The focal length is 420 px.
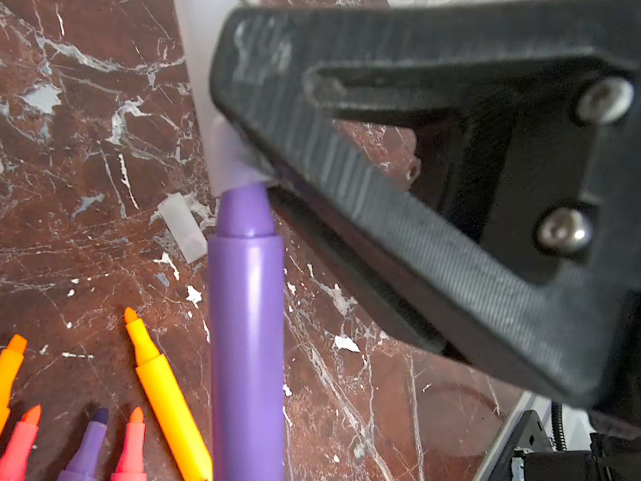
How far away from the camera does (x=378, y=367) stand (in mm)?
335

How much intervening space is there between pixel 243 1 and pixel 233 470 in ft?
0.25

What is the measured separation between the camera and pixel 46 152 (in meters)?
0.19

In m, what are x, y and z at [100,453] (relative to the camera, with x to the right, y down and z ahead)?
(-0.096, 0.087, 0.163)

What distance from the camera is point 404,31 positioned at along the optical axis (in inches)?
2.94

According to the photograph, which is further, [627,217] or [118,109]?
[118,109]

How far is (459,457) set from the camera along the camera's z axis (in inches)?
14.75

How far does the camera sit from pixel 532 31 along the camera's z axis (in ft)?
0.25

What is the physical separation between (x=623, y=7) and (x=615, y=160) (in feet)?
0.07

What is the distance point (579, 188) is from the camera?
0.08 metres

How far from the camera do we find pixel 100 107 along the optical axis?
0.749ft

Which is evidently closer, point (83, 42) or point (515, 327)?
point (515, 327)

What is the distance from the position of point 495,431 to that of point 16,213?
45.7cm

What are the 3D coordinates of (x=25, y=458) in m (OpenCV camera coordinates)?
(-0.110, 0.076, 0.135)

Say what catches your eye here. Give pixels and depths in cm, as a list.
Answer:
- purple pen [246, 330]: 6.8 cm

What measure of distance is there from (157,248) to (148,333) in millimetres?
46

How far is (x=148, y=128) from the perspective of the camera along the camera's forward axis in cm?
24.9

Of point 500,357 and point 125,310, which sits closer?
point 500,357
